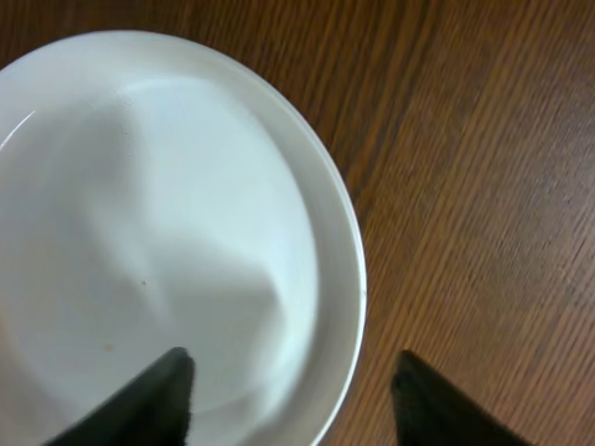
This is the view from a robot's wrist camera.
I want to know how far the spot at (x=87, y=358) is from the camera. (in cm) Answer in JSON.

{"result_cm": 18.0}

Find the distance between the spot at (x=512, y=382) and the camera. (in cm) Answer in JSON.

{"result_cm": 15.1}

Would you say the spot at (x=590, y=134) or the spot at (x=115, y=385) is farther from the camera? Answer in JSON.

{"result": "spot at (x=115, y=385)"}

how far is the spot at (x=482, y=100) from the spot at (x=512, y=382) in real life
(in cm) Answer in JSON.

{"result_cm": 10.4}

